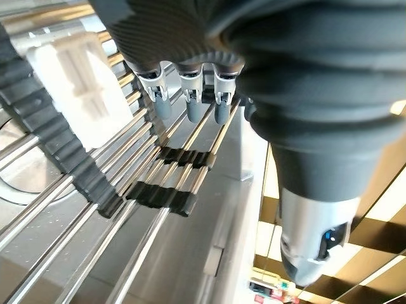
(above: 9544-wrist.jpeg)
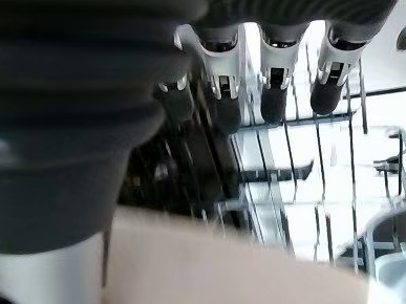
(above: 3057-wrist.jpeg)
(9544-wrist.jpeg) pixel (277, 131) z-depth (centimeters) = 6.0
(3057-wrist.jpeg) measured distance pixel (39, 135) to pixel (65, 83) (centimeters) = 0.9
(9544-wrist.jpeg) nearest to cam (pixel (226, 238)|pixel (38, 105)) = pixel (38, 105)
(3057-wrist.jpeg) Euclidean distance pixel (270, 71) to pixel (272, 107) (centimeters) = 2.5
